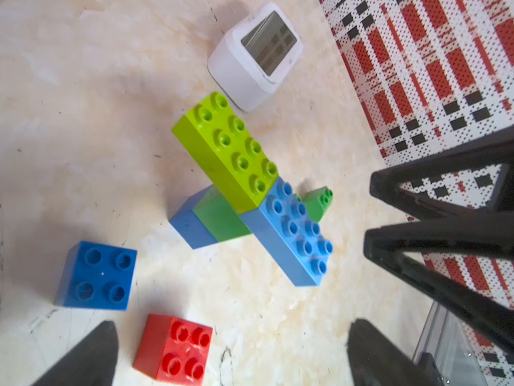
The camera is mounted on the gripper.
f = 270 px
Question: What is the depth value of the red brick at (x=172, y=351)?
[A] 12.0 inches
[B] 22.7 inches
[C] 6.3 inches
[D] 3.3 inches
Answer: C

